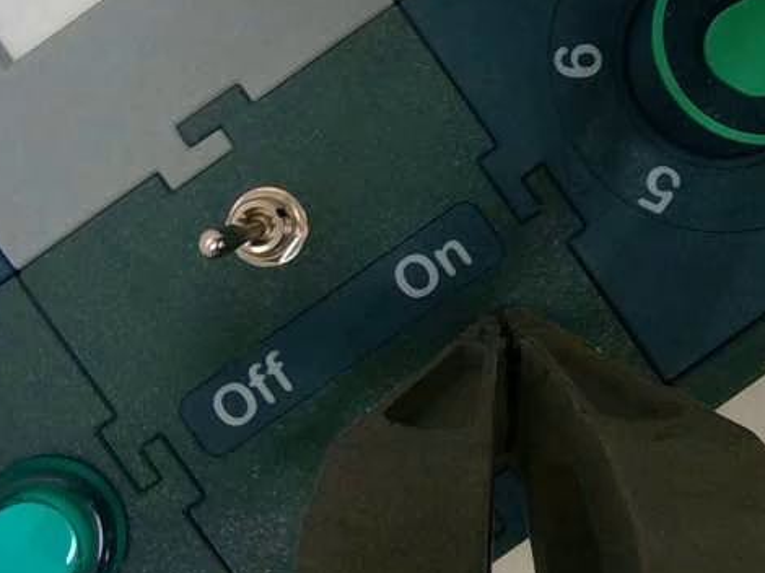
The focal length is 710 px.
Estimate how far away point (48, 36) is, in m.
0.15
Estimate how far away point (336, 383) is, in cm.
15.0
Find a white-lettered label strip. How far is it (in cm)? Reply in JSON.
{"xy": [336, 324], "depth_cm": 15.0}
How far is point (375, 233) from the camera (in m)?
0.15
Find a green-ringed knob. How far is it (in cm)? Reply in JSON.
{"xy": [760, 34], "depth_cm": 12.8}
